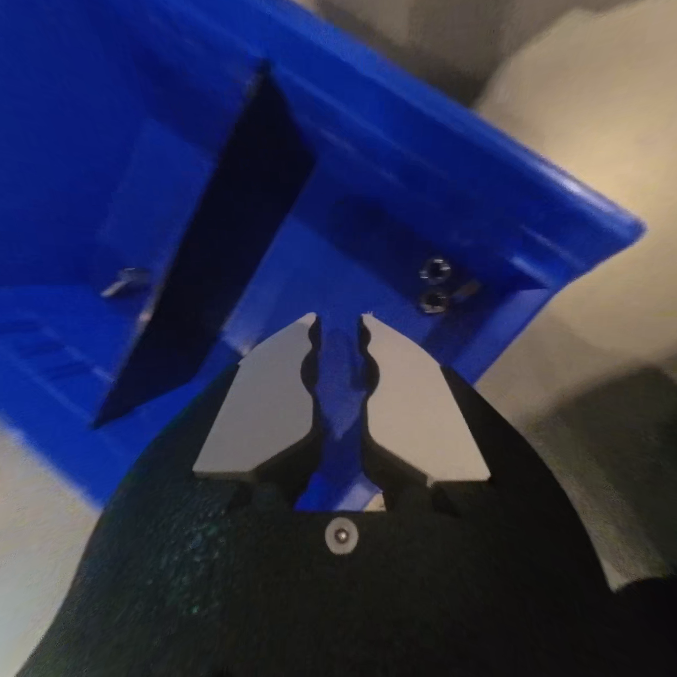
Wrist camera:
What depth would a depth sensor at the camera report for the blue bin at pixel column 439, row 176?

10.6 cm

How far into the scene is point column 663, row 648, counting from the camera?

18.6 cm

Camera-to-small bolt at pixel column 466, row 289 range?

17.3 cm

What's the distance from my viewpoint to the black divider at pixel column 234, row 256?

17.0 cm

